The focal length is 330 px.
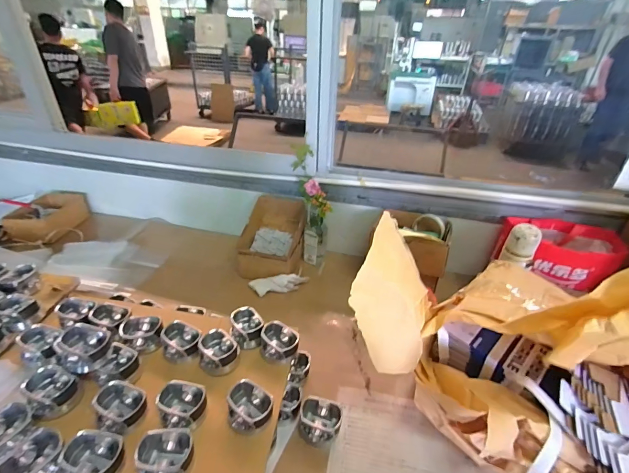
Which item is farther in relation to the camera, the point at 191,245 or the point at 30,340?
the point at 191,245

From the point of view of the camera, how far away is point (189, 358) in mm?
653

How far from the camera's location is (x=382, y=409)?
64.4 cm

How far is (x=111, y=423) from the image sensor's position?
1.705 ft

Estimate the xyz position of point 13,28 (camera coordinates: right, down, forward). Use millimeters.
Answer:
(-834, -576, 917)

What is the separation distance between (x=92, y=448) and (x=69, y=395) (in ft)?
0.339

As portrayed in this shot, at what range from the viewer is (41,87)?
1.012 meters

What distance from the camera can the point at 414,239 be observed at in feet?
2.605

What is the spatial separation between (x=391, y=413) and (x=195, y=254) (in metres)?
0.729

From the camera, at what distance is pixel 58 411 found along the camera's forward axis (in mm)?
537

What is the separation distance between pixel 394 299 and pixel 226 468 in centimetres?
35.7

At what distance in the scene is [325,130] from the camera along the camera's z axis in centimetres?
87.8

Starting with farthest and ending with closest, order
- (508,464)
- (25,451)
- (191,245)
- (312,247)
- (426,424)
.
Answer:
(191,245) → (312,247) → (426,424) → (508,464) → (25,451)

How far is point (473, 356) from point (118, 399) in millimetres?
638

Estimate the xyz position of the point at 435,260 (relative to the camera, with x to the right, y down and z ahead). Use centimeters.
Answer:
(28.4, 5.6, 77.9)

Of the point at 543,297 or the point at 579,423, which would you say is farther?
the point at 543,297

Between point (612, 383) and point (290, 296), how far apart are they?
2.229ft

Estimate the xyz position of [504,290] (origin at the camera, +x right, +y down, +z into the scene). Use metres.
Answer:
(0.354, 0.101, 0.616)

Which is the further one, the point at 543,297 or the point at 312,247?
the point at 312,247

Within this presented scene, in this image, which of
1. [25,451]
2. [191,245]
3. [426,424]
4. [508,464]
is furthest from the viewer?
[191,245]

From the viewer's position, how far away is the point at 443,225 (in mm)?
865

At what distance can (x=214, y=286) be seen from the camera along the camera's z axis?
0.970m

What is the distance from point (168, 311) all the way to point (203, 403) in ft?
0.967
